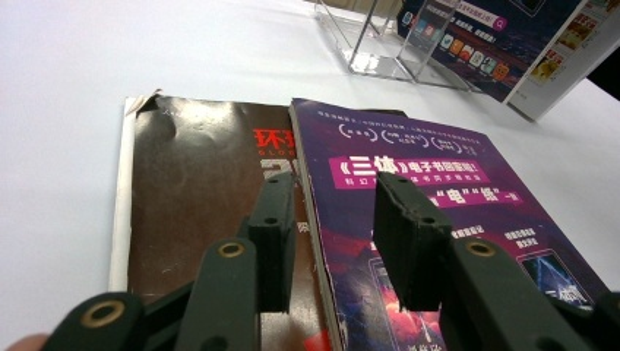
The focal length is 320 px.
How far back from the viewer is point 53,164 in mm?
155

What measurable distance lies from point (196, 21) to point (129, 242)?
0.24 m

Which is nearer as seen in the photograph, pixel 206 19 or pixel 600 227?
pixel 600 227

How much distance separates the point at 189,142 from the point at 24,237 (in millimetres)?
84

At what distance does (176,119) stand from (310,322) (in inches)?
5.50

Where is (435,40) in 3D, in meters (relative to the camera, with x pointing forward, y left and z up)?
(0.311, -0.123, 0.133)

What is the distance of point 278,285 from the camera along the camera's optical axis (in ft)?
0.25

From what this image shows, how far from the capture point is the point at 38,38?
0.714 ft

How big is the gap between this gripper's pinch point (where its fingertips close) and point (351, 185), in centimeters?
7.6

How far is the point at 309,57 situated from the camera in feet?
1.02

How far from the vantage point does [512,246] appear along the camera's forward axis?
0.19 m

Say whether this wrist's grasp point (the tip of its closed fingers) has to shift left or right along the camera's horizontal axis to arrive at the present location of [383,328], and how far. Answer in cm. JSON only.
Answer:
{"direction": "right", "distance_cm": 2.2}

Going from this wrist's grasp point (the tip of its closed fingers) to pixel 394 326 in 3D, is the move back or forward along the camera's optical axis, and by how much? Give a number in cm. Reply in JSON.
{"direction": "forward", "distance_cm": 2.3}

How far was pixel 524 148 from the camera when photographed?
307mm

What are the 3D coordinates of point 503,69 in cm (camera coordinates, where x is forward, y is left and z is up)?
(32.3, -19.9, 10.9)

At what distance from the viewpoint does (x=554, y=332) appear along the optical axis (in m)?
0.05

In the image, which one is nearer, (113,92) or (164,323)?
(164,323)

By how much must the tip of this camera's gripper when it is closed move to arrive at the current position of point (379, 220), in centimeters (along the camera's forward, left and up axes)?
(-1.4, -1.2, -0.7)

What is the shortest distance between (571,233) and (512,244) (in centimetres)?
7.7

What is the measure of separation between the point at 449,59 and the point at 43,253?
39.5 centimetres

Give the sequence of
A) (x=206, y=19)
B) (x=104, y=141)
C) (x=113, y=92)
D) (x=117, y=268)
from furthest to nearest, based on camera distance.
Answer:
1. (x=206, y=19)
2. (x=113, y=92)
3. (x=104, y=141)
4. (x=117, y=268)

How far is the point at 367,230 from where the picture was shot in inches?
6.65

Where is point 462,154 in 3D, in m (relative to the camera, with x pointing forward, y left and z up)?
(0.249, -0.120, 0.017)

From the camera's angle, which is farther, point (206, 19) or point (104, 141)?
point (206, 19)

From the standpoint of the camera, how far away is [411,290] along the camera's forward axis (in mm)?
78

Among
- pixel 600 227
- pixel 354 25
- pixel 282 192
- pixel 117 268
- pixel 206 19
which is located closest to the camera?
pixel 282 192

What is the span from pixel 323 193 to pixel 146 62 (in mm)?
169
